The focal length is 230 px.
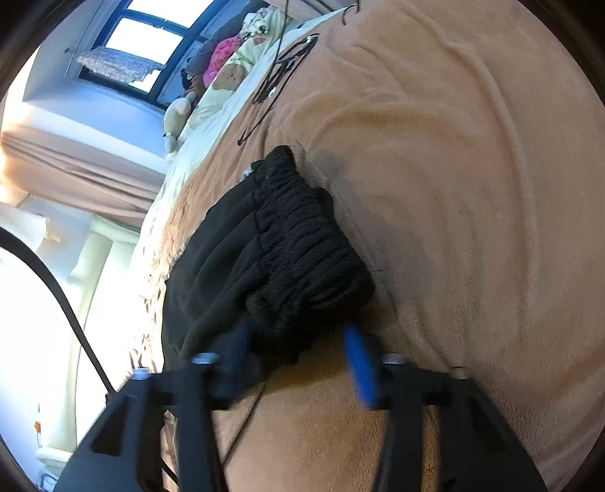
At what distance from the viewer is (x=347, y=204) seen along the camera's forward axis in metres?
0.163

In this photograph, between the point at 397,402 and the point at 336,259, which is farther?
the point at 336,259

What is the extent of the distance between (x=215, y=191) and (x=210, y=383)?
0.394m

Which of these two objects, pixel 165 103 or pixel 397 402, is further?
pixel 165 103

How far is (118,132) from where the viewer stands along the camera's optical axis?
3.584ft

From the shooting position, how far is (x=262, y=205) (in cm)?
14.4

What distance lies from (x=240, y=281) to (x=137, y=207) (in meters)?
1.577

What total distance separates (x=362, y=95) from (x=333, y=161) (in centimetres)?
7.3

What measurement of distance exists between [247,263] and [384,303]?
7.6cm

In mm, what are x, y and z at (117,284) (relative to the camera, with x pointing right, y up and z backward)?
(-1218, -147, -1308)

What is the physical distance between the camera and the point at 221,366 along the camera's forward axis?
0.078m

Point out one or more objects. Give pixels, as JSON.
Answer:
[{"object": "black cable", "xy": [279, 75]}]

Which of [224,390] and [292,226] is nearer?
[224,390]

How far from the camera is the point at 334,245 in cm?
10.7

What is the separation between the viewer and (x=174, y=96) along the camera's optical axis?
1.432 metres

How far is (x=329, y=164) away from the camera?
0.608 feet

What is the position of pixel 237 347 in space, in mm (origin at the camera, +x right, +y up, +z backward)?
(-24, -32, -88)

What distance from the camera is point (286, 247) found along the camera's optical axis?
4.59 inches
